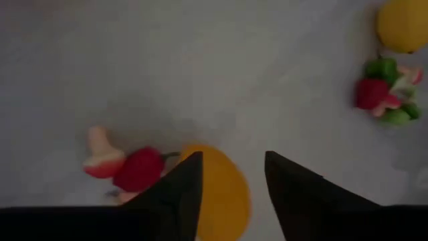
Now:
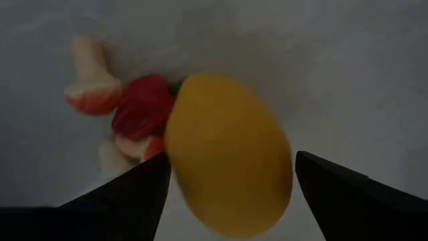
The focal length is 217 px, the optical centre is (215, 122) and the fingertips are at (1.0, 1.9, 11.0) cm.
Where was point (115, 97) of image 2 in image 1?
[119, 164]
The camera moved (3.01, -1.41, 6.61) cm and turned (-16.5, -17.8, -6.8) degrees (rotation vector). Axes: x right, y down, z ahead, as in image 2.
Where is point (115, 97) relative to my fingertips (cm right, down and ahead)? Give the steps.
In image 1: (119, 164)
Lens distortion: small
With the camera's turn undone = (119, 164) rotated by (16.5, 17.8, 6.8) degrees = (192, 93)
Disparity in x = 192 - 115 = 77 px
Pixels from centre = 192 - 215 = -23 px
Depth = (focal length × move right - pixels from centre × move ahead) / disparity = (217 × 3.01 - (-23) × 6.61) / 77 = (653.17 - (-152.03)) / 77 = 805.2 / 77 = 10.5 cm
Right of the camera = (x - centre x) × depth / focal length = (115 - 215) × 10.5 / 217 = -4.8 cm
Down from the camera = (y - centre y) × depth / focal length = (97 - 122) × 10.5 / 217 = -1.2 cm
From the fingertips = (right, down, depth) - fingertips = (-4.8, -1.2, 10.5) - (1.0, 1.9, 11.0) = (-5.8, -3.1, -0.5) cm
Would the fingertips close on that exact spot? no
